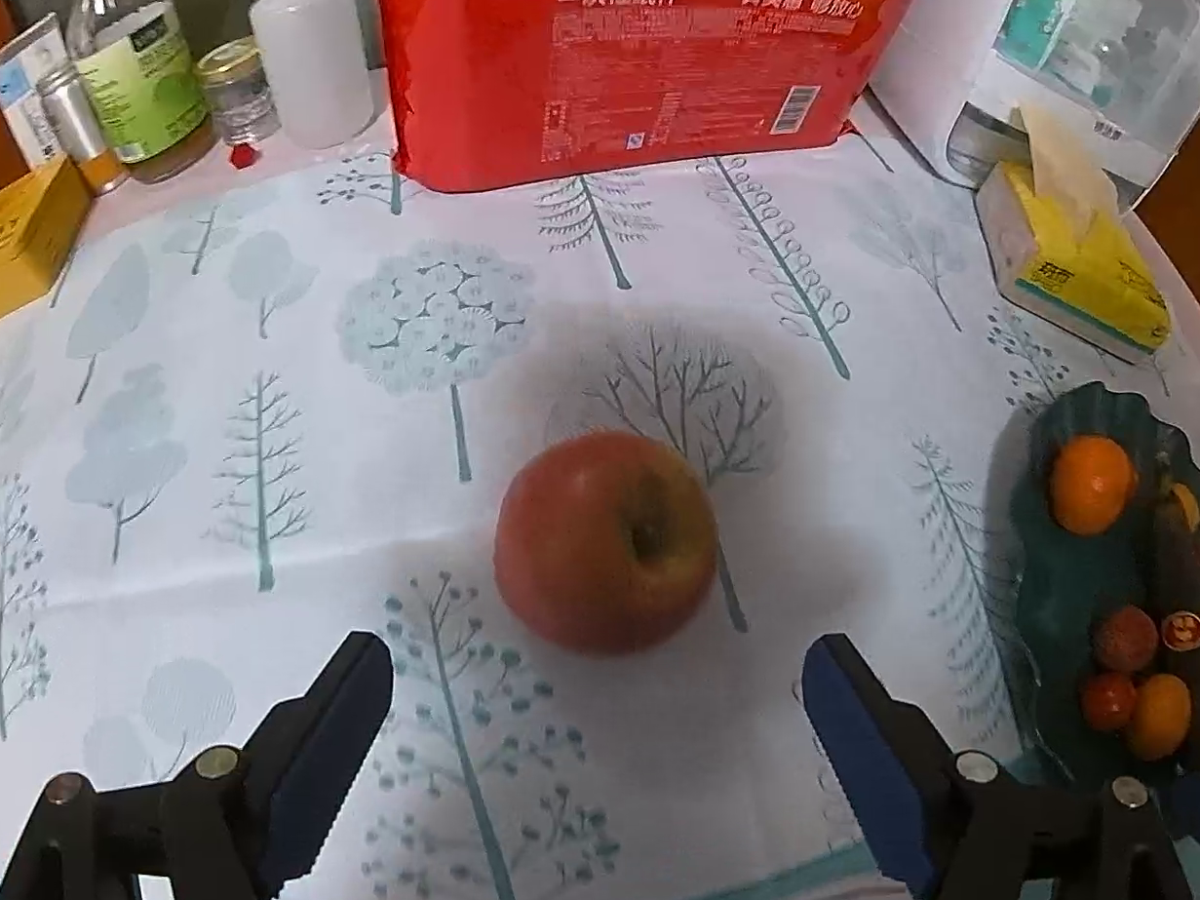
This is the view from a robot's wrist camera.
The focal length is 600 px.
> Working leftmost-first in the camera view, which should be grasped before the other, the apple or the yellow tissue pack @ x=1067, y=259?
the apple
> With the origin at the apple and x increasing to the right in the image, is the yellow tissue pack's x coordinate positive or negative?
positive
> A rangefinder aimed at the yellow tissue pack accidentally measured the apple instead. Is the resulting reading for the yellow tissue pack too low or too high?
too low
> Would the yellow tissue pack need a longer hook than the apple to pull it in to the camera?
yes
